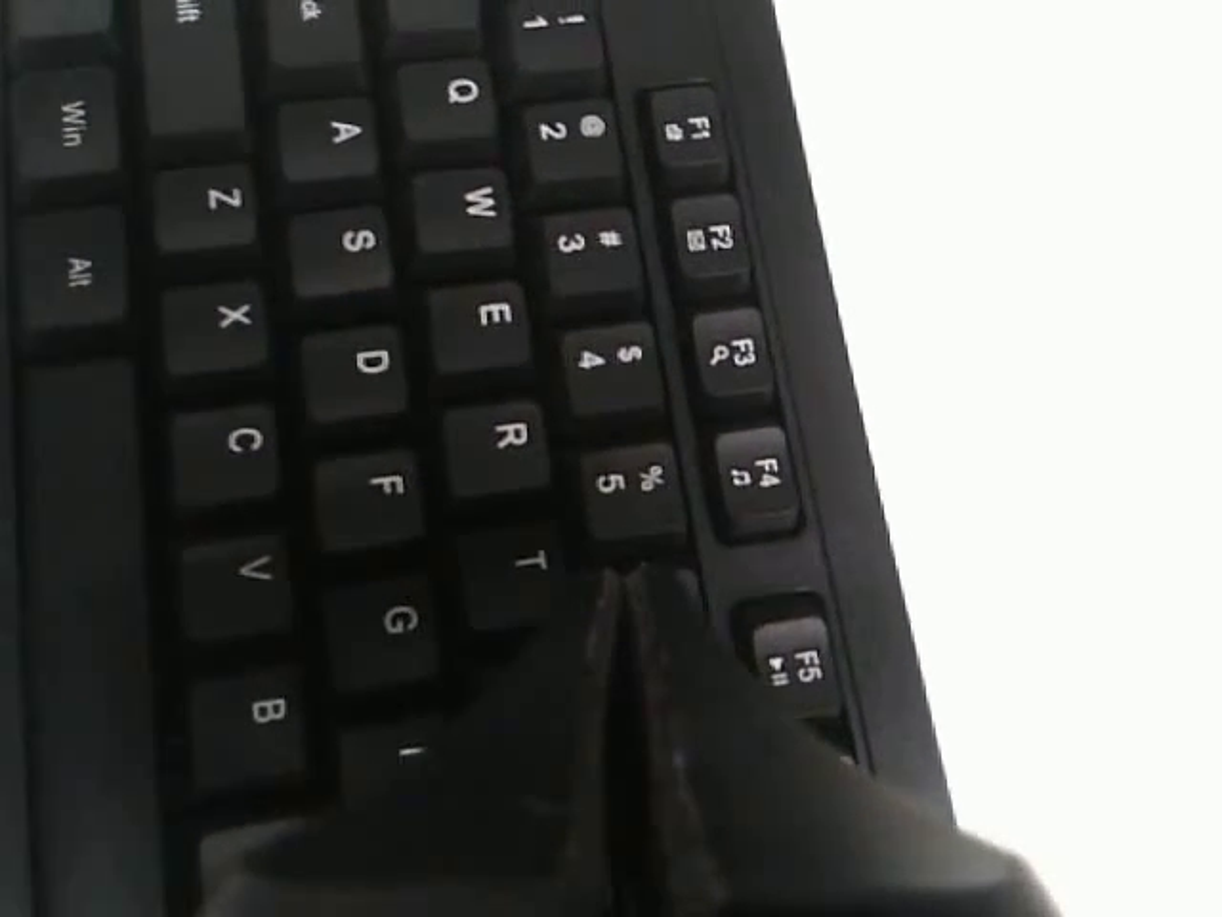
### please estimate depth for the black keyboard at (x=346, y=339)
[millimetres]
~140 millimeters

